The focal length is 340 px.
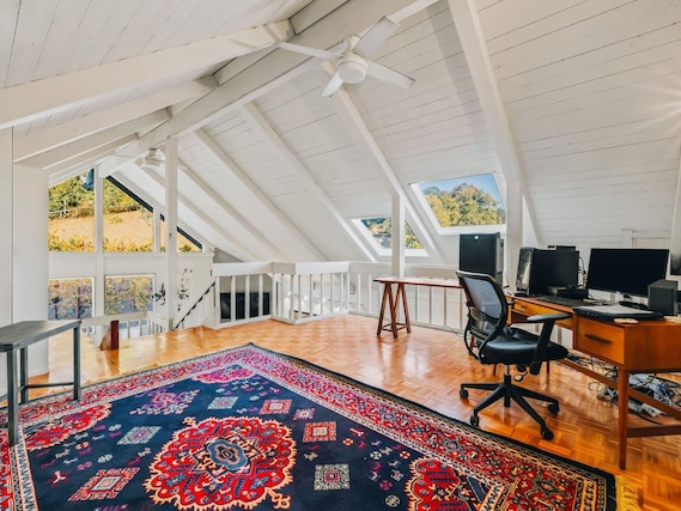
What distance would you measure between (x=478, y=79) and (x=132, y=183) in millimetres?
6941

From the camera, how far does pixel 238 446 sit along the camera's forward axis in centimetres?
186

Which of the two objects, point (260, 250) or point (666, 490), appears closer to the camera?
point (666, 490)

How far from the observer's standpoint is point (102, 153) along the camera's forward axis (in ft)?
15.1

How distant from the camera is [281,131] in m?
4.42

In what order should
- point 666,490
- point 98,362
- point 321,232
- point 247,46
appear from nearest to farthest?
1. point 666,490
2. point 247,46
3. point 98,362
4. point 321,232

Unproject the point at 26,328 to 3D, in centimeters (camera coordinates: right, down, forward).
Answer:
(-200, 47, 228)

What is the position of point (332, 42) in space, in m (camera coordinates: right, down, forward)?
(-0.06, -1.61, 2.60)

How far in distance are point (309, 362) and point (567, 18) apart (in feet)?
10.7

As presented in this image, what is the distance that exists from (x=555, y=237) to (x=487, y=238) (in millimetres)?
1138

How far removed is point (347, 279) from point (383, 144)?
7.48 ft

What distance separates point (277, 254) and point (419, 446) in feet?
20.9

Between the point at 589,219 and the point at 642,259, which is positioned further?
the point at 589,219

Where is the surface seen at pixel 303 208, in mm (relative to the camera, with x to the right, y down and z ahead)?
(-604, -771, 5711)

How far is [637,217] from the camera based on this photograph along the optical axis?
3.26 meters

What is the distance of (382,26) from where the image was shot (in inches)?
79.3

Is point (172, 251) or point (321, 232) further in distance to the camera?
point (321, 232)

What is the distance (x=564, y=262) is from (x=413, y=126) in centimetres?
195

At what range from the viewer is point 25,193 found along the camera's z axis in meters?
2.86

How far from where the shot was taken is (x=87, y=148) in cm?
346

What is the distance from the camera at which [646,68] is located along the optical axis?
2274 millimetres

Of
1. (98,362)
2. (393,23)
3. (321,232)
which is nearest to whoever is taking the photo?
(393,23)

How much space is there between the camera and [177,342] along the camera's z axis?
3.90 meters
